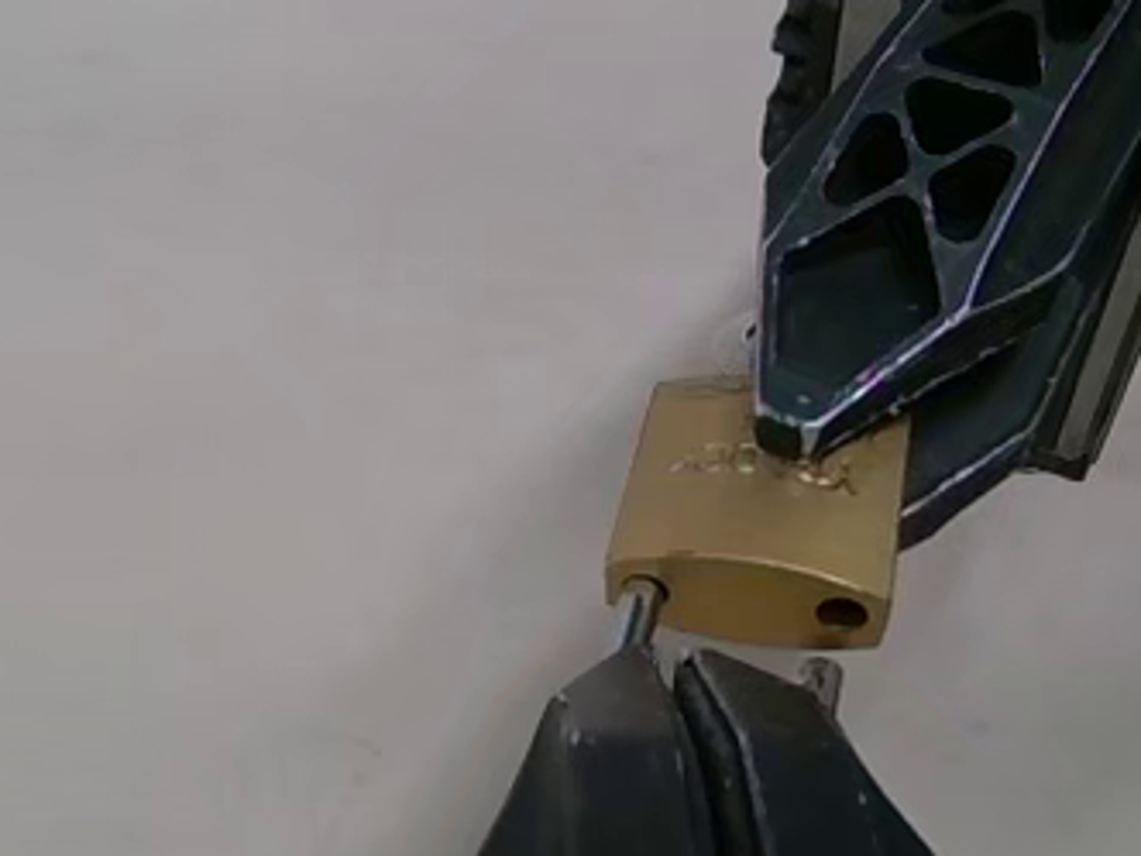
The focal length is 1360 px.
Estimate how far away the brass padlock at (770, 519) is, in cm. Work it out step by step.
Physical size ~ 2.3 cm
Endpoints: (627, 484), (897, 551)
Apparent size = sqrt((897 - 627)**2 + (551 - 484)**2) = 278 px
Depth = focal length * physical size / apparent size = 1360 * 2.3 / 278 = 11.3 cm
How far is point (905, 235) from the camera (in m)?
0.116
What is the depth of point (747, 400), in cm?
11.5
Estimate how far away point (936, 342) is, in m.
0.110
